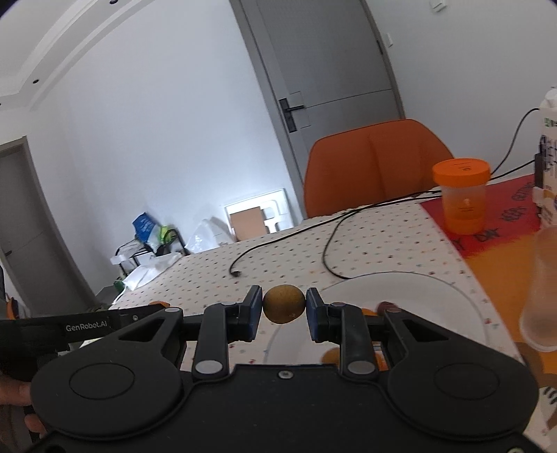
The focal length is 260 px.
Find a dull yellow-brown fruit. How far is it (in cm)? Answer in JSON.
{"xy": [283, 301], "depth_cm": 12.3}
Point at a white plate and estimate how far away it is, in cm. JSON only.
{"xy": [430, 298], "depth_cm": 24.3}
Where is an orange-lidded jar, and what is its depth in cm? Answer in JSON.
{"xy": [463, 179], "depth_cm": 31.4}
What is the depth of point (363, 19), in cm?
126.9
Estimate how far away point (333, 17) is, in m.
1.289
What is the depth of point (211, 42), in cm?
142.2
